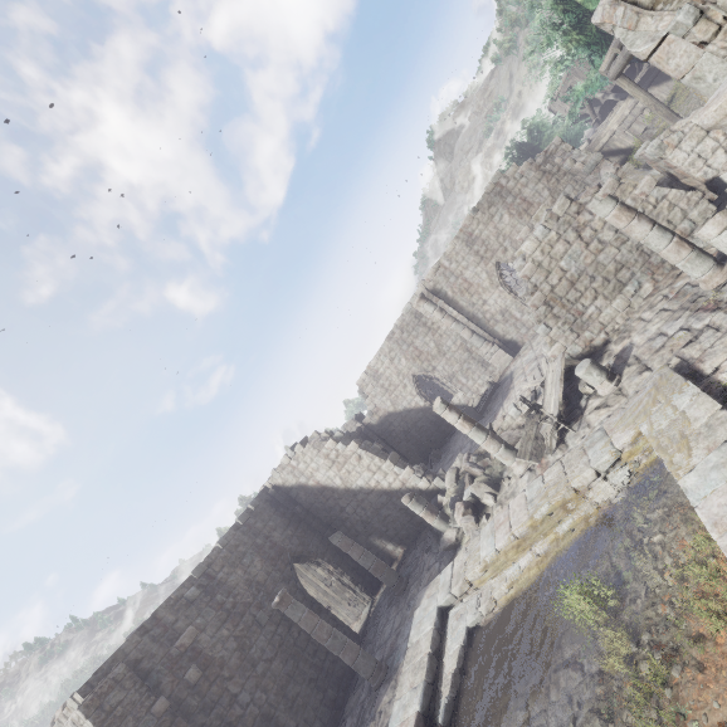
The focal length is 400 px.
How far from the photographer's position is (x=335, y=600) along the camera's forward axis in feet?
57.8

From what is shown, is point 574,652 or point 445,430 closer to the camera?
point 574,652

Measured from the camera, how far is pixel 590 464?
350 inches

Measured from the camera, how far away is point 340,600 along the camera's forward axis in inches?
691

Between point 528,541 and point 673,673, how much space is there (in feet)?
15.2

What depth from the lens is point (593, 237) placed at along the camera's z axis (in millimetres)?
12674

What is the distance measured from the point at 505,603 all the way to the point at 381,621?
24.3 ft

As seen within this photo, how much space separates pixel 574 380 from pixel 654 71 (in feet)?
98.0

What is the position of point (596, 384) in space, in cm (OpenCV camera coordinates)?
(635, 57, 1096)

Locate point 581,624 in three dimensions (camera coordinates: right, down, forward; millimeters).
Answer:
(3796, 4540, 6925)

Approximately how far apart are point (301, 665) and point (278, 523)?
560 cm

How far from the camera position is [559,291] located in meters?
13.3

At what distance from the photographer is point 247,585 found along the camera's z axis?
592 inches

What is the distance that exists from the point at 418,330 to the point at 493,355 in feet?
15.5

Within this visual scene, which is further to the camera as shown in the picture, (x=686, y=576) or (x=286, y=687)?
(x=286, y=687)

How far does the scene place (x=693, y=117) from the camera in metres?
11.0

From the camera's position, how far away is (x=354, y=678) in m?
14.0

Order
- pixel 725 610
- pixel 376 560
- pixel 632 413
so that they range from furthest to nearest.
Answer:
pixel 376 560 > pixel 632 413 > pixel 725 610

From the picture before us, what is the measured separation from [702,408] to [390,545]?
14241mm

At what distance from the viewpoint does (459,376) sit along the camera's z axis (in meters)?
25.0

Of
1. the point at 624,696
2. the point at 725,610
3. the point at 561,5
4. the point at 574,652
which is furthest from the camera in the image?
the point at 561,5

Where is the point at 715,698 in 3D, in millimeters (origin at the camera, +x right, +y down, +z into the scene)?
(3948, 3764, 4464)
